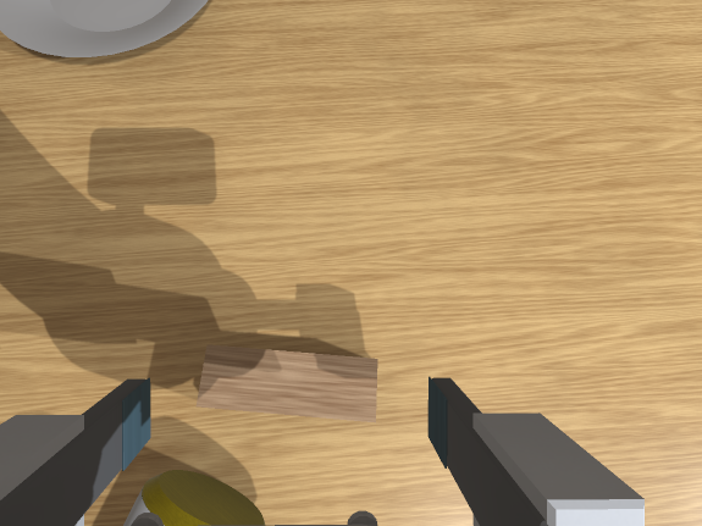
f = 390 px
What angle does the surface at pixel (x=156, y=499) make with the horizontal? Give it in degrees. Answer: 57°.
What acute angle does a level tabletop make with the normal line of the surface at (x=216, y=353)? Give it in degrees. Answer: 90°.
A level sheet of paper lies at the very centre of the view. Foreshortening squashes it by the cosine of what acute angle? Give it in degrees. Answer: 16°.
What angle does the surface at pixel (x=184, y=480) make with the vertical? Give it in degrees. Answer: 0°.
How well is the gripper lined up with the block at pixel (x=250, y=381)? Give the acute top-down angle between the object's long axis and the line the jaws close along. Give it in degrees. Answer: 5°.
